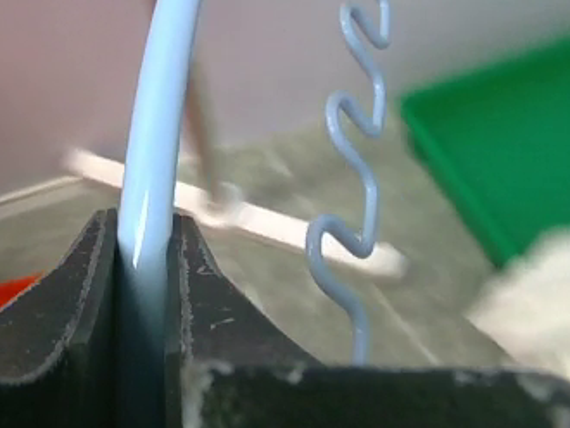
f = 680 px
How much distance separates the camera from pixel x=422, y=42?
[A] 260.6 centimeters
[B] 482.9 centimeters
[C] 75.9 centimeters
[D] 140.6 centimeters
[C] 75.9 centimeters
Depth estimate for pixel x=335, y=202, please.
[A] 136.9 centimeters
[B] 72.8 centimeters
[B] 72.8 centimeters
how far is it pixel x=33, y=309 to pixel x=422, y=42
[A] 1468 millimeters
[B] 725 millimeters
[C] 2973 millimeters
[B] 725 millimeters
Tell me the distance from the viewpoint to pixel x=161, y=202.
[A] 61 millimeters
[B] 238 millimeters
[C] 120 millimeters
[C] 120 millimeters
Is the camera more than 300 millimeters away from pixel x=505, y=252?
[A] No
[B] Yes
[B] Yes
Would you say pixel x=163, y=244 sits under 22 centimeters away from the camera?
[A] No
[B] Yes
[B] Yes
